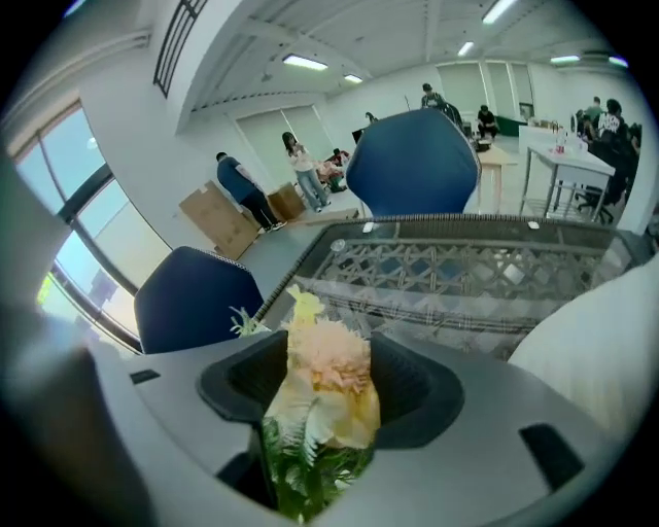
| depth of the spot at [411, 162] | 43.2 cm |
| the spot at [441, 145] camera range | 34.9 cm |
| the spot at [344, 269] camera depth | 27.6 cm |
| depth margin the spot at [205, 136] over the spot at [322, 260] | 162.1 cm |
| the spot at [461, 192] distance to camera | 38.0 cm |
